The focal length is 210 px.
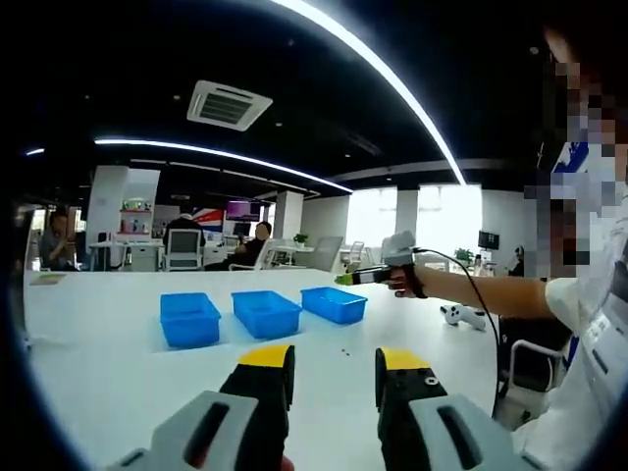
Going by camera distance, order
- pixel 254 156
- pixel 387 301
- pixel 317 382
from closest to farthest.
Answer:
pixel 317 382 < pixel 387 301 < pixel 254 156

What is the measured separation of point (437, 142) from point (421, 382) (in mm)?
3081

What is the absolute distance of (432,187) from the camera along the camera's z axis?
3920 millimetres

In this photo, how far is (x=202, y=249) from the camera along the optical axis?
92.14 inches

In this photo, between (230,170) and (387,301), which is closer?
(387,301)

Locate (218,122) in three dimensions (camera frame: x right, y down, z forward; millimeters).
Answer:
(-1447, -1714, 2035)

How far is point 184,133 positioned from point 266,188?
3.062 metres

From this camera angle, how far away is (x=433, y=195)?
12.818 ft

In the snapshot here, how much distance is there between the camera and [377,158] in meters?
3.676

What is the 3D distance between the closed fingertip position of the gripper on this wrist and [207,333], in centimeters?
31.4

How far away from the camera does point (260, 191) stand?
5.363m

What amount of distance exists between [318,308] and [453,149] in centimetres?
357.3

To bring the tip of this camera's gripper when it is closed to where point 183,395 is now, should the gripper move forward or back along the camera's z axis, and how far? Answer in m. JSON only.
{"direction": "forward", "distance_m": 0.045}

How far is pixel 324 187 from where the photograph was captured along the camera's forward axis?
517.4 centimetres

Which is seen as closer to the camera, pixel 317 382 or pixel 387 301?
pixel 317 382

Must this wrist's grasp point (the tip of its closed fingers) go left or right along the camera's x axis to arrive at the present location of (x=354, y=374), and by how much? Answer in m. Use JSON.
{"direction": "right", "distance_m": 0.044}

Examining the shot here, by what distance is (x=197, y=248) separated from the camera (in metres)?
2.232

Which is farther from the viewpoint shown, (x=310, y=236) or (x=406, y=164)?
(x=310, y=236)

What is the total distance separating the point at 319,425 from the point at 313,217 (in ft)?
18.196

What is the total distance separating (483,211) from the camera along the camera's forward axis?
10.481 ft

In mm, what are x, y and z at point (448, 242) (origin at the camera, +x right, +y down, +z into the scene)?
(2389, -214, 3681)

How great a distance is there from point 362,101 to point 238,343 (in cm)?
271.3

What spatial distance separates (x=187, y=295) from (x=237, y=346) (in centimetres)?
20.5

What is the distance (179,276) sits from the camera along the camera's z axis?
0.785 m

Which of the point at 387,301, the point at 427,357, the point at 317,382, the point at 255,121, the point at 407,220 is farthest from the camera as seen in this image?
the point at 407,220

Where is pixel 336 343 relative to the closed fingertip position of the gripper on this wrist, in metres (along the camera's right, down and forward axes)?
(0.017, 0.135, 0.278)

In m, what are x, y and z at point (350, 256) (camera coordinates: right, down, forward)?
(0.462, 0.065, 4.458)
